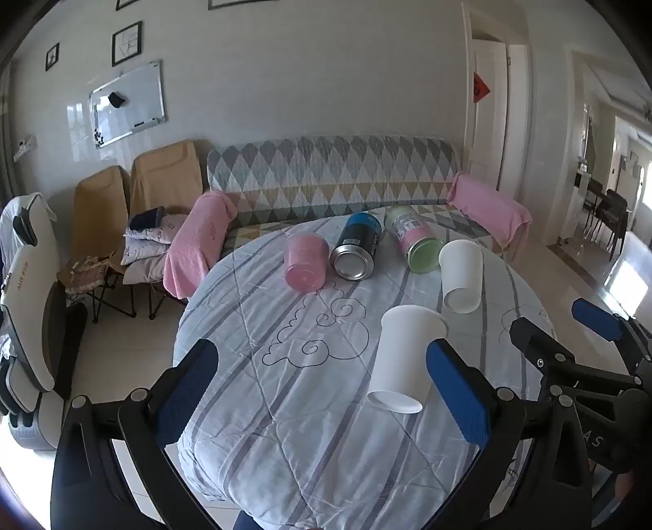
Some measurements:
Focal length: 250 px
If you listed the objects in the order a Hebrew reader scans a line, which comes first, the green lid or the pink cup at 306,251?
The green lid.
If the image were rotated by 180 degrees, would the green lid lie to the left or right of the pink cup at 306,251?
Left.
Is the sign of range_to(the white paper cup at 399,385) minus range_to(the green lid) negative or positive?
Negative.
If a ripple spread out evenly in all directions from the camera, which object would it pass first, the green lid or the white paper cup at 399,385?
The white paper cup.
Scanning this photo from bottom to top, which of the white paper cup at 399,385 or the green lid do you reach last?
The green lid.
